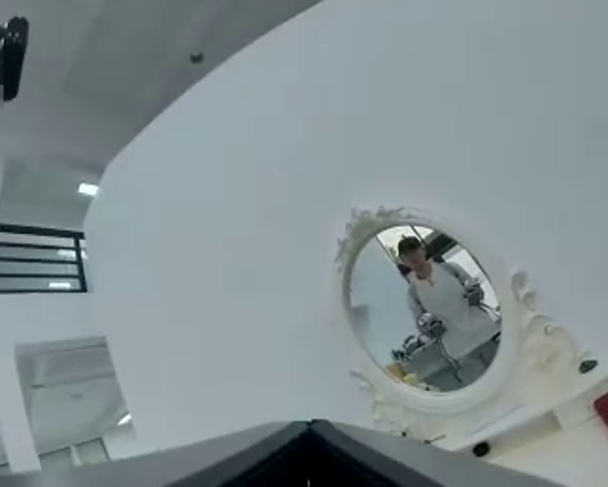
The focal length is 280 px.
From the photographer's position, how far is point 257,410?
1.092 m

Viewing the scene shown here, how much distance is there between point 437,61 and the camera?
35.11 inches

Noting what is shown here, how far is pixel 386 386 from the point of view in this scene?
0.819 meters

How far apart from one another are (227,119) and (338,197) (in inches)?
32.25

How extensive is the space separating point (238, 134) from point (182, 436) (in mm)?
1706

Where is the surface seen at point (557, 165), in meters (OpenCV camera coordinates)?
(0.716, -0.249, 0.651)

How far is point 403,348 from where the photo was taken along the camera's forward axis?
835 millimetres

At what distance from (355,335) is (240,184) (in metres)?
0.839

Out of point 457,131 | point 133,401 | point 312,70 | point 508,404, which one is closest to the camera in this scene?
point 508,404

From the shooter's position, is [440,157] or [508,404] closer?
[508,404]

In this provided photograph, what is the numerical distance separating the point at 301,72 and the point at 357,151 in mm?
523

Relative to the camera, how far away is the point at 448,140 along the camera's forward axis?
2.743 ft

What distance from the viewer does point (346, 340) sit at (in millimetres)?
926

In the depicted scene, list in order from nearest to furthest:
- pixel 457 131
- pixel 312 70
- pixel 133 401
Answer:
pixel 457 131
pixel 312 70
pixel 133 401

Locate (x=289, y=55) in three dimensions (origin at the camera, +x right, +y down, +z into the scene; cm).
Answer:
(-7.0, -89.7, 127.0)

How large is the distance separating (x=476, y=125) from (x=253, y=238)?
36.49 inches

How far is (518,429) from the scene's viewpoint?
0.570m

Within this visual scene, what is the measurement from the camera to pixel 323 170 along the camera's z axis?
3.506 feet

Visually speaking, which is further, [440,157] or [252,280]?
[252,280]

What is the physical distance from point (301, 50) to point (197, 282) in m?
1.223

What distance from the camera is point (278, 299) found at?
1105 millimetres

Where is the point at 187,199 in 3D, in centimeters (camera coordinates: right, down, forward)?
(-63.6, -25.4, 153.0)

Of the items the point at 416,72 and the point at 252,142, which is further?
the point at 252,142
